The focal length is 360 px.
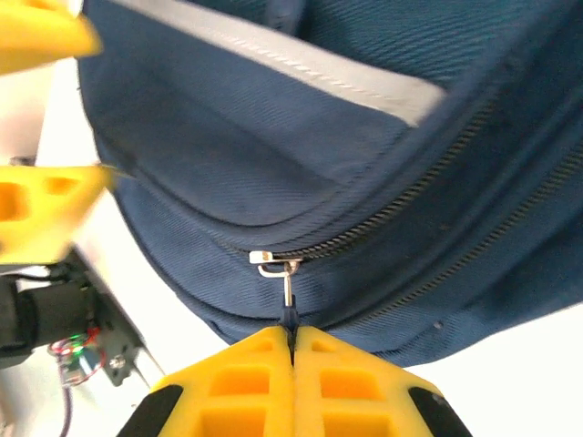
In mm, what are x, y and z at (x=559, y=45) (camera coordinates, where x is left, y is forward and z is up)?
(-58, 76, 37)

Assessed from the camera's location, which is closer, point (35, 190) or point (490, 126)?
point (490, 126)

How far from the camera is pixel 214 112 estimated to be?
10.8cm

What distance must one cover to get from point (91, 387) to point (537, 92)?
514mm

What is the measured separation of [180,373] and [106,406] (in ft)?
1.430

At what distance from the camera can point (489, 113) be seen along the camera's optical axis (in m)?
0.077

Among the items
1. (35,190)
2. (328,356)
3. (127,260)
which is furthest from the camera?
(127,260)

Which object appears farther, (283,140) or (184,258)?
(184,258)

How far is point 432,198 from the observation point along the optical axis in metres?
0.083

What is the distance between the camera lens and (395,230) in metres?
0.085

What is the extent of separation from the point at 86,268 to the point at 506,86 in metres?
0.466

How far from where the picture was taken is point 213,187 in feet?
0.322

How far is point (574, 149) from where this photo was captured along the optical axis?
0.086 metres

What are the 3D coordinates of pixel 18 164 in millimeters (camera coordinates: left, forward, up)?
(428, 561, 84)

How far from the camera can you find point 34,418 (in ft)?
1.703

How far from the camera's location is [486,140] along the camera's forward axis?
8.0 centimetres

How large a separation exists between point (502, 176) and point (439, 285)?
0.032 metres
